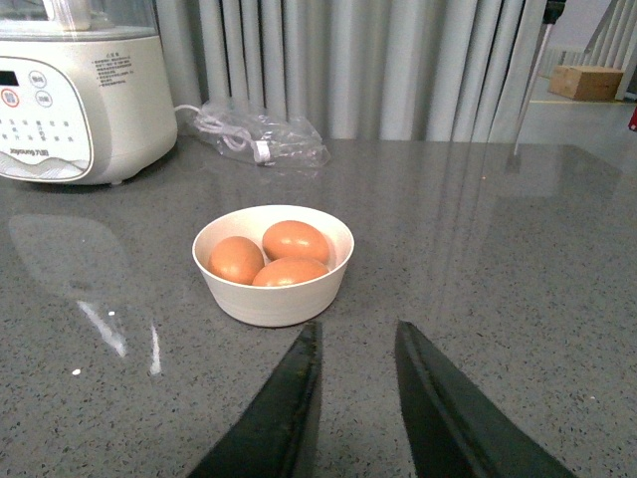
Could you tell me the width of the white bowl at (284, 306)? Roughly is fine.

roughly 11 cm

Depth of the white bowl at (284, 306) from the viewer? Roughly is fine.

roughly 26 cm

